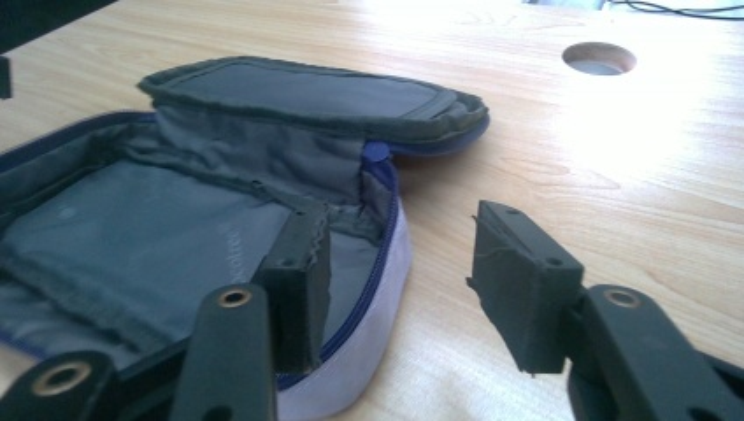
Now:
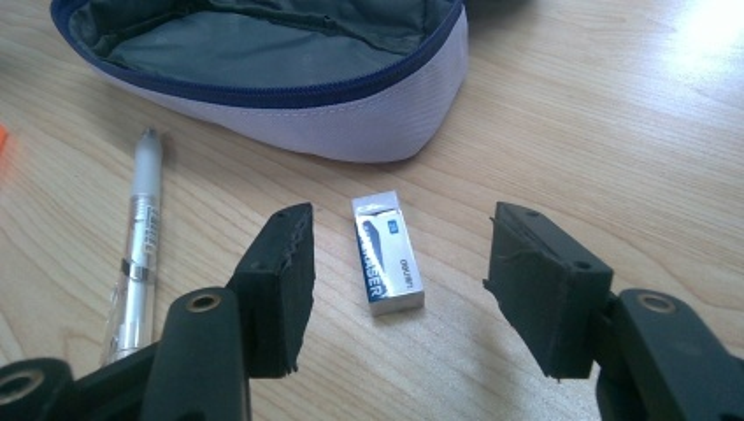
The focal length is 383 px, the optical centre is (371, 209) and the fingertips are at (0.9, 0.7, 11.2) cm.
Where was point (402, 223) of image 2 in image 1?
out of view
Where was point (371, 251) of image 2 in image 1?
out of view
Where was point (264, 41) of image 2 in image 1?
[184, 212]
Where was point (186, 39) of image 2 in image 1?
[96, 209]
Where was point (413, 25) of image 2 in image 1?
[349, 195]
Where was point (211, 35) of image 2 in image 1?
[125, 203]
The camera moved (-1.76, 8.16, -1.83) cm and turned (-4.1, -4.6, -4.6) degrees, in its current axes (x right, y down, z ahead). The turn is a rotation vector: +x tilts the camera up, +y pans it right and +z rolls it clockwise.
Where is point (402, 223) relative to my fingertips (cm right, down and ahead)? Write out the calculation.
In image 1: out of view, so can't triangulate
Estimated depth: about 13.5 cm
Right of the camera = (x - centre x) * depth / focal length = (402 - 371) * 13.5 / 383 = 1.1 cm
Down from the camera = (y - centre y) * depth / focal length = (223 - 209) * 13.5 / 383 = 0.5 cm
Offset = (right, down, depth) - fingertips = (1.1, 0.5, 13.5) - (0.9, 0.7, 11.2) = (0.2, -0.2, 2.3) cm
Would the fingertips close on that exact spot? no
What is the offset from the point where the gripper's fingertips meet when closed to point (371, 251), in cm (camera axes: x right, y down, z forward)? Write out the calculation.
In image 1: out of view, so can't triangulate
Estimated depth: about 12.9 cm
Right of the camera = (x - centre x) * depth / focal length = (371 - 371) * 12.9 / 383 = 0.0 cm
Down from the camera = (y - centre y) * depth / focal length = (251 - 209) * 12.9 / 383 = 1.4 cm
Offset = (right, down, depth) - fingertips = (0.0, 1.4, 12.9) - (0.9, 0.7, 11.2) = (-0.9, 0.7, 1.7) cm
Would the fingertips close on that exact spot? maybe
